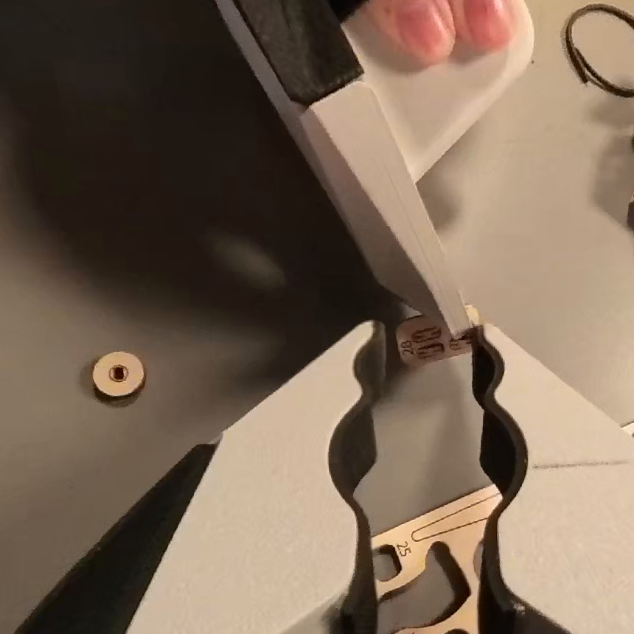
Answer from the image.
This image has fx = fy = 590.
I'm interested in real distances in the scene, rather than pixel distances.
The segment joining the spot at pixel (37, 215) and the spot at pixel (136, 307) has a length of three centimetres.
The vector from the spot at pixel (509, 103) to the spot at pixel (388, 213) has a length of ten centimetres.
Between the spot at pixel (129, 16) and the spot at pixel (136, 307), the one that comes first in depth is the spot at pixel (136, 307).
